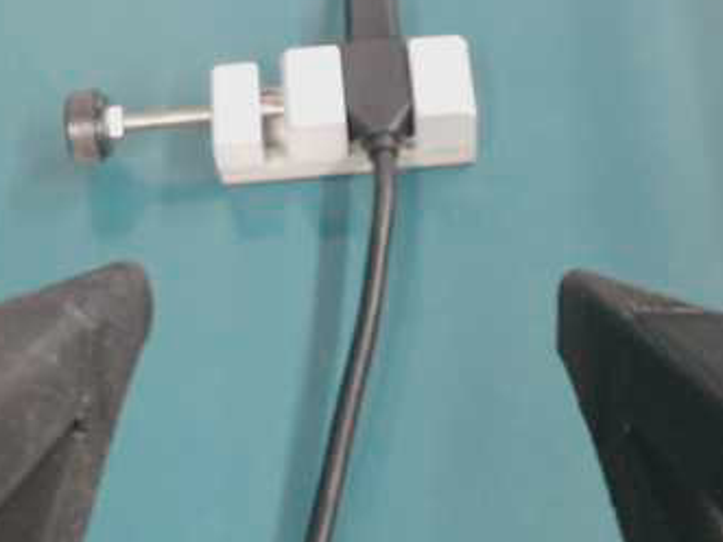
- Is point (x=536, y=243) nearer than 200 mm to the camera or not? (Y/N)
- N
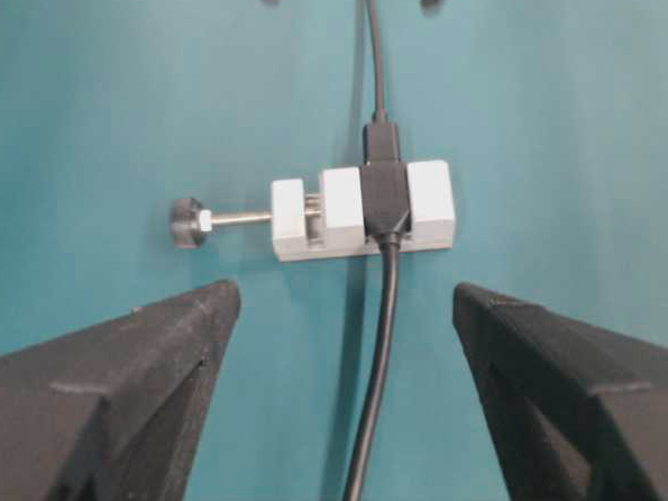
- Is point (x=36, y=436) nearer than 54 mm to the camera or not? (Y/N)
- N
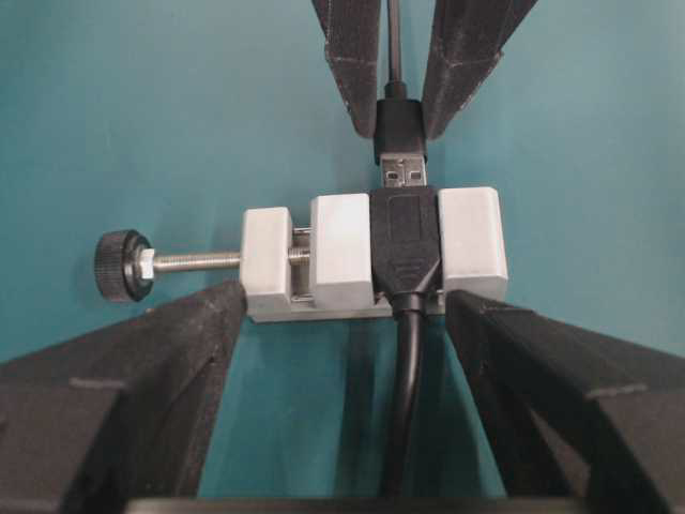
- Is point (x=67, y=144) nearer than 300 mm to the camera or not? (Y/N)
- Y
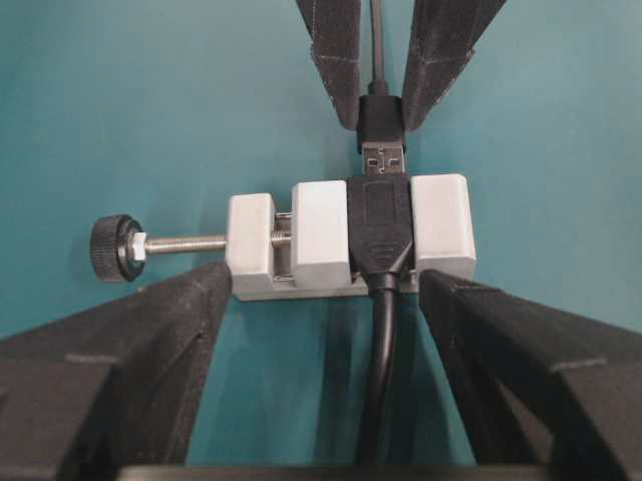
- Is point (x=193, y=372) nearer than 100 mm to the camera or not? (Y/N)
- N
